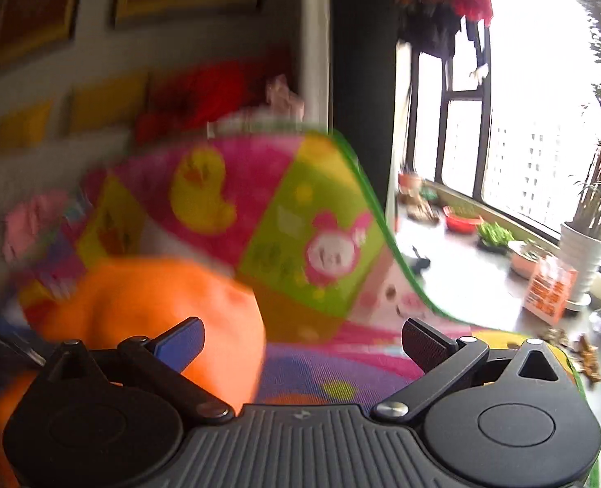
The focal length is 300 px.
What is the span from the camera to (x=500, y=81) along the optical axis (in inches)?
71.44

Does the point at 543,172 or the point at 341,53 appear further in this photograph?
the point at 543,172

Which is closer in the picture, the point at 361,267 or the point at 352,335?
the point at 352,335

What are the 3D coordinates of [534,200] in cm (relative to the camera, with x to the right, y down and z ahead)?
(174.9, -33.4, 176.7)

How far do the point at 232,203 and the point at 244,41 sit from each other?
97.9 cm

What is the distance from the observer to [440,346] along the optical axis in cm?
9.5

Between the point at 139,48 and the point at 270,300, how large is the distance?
121.9 centimetres

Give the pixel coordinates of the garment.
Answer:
(155,307)

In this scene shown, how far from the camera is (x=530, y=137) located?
1.69 m

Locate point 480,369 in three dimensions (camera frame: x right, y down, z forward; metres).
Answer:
(0.056, 0.039, 0.077)

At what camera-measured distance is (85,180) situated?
0.56 metres

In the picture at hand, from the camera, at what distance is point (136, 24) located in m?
0.91

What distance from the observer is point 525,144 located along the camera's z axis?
1757 mm

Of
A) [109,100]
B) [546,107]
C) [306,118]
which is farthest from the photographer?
[546,107]

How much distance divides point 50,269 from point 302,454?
0.72 metres

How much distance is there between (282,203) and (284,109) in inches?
16.66

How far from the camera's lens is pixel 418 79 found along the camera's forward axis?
2887 mm

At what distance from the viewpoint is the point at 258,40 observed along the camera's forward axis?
1.03m
